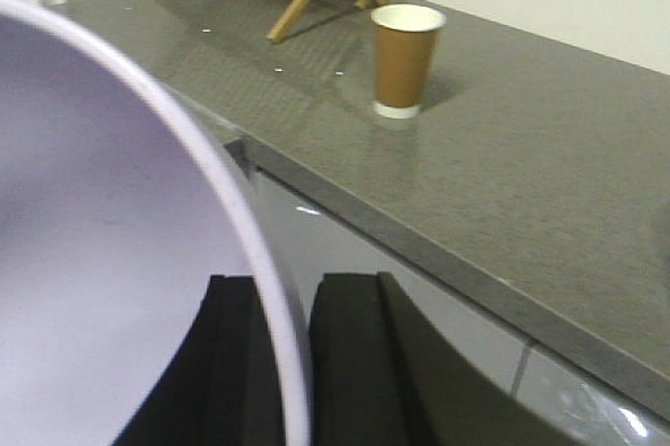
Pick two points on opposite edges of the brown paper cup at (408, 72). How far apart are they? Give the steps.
Real size ≈ 14.9 cm
Edge pixels: (408, 4), (408, 116)
Size in pixels = 116 - 4 = 112 px
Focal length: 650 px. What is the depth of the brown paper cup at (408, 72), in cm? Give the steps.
Depth = focal length * real size / size in pixels = 650 * 14.9 / 112 = 86.5 cm
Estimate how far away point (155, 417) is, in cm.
7.6
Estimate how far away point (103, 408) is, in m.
0.150
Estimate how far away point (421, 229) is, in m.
0.672
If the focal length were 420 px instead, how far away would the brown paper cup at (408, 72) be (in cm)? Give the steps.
Depth = focal length * real size / size in pixels = 420 * 14.9 / 112 = 55.9 cm
